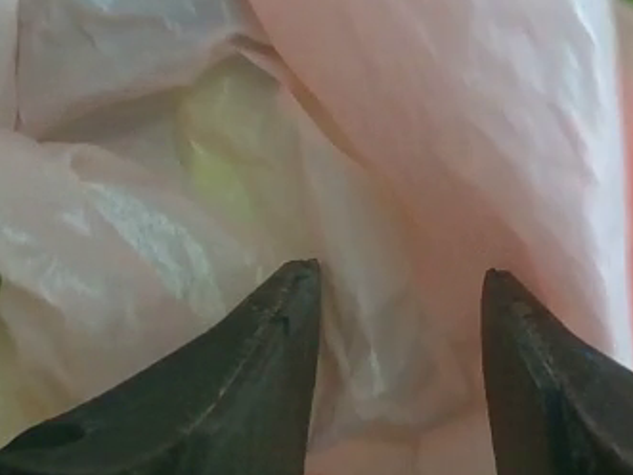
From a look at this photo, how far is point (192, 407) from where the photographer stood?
86 mm

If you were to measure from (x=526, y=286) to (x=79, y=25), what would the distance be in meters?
0.09

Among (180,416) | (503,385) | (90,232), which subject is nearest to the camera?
(180,416)

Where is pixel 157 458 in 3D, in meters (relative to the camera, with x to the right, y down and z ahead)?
(-0.012, 0.017, 0.066)

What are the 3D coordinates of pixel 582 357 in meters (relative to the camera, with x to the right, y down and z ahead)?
(0.032, 0.014, 0.097)

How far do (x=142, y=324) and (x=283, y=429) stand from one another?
0.04 meters

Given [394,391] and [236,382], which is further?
[394,391]

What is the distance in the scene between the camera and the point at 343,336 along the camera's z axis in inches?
5.85

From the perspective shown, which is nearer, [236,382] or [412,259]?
[236,382]

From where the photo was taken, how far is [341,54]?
0.471 feet

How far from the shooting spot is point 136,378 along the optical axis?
0.313 ft

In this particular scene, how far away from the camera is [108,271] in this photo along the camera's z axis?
141 mm

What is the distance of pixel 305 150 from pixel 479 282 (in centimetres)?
3.8

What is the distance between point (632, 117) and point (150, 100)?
8.8cm

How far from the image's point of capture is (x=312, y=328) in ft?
0.45

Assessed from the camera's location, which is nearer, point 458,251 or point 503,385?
point 503,385

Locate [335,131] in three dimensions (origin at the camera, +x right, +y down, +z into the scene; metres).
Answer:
(0.004, -0.019, 0.150)

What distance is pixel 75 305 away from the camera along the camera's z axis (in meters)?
0.14

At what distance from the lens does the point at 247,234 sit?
0.15 meters

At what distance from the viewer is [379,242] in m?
0.15

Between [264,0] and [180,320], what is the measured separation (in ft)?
0.19

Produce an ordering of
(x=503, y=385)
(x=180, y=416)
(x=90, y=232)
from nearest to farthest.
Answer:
(x=180, y=416) < (x=503, y=385) < (x=90, y=232)
